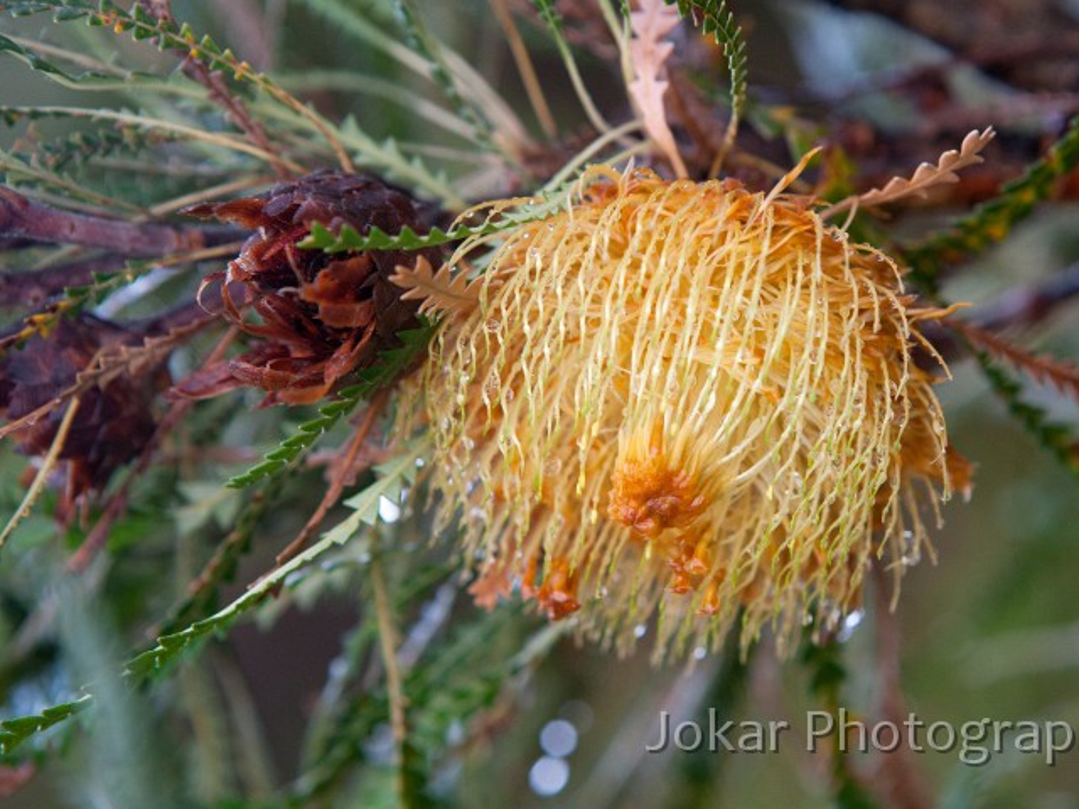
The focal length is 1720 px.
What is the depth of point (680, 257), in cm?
22.9
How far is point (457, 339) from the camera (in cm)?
23.7
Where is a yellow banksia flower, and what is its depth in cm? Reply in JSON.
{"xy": [685, 415], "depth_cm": 23.3}
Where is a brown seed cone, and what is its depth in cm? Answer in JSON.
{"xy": [311, 287], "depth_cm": 21.3}
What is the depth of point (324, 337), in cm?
22.3
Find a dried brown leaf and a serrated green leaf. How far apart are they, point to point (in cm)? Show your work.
Dried brown leaf: pixel (933, 171), depth ≈ 22.6 cm
Serrated green leaf: pixel (344, 405), depth ≈ 22.5 cm
Offset across the image ≈ 8.3 cm
Depth offset = 22.6 - 22.5 = 0.1 cm
Straight-line distance = sqrt(offset across the image^2 + depth offset^2) = sqrt(8.3^2 + 0.1^2) = 8.3 cm
